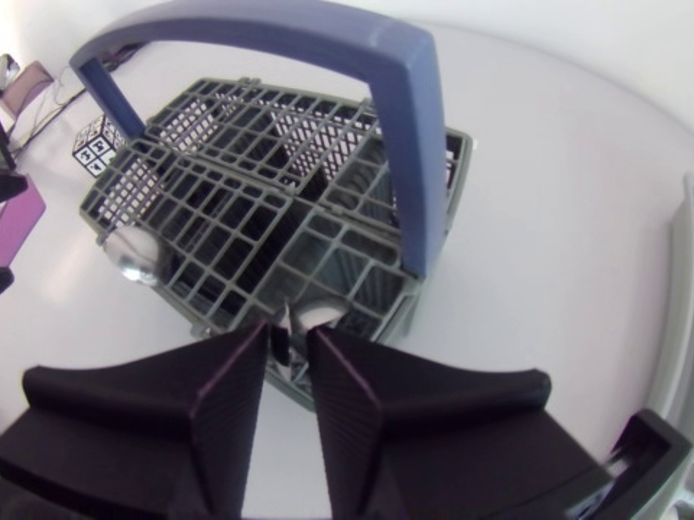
the depth at the spoon bowl at column 132, row 257 in inches? Digits only. Answer: 5.2
Of the spot at column 180, row 103 and the spot at column 516, row 49, which lies nearer to the camera? Answer: spot at column 180, row 103
Please tell me the depth of the spot at column 191, row 308 as seen from the camera. I need it in inches. Digits only. Answer: 5.3
Camera distance of the spot at column 532, row 185 in inches? Digits only. Answer: 10.7
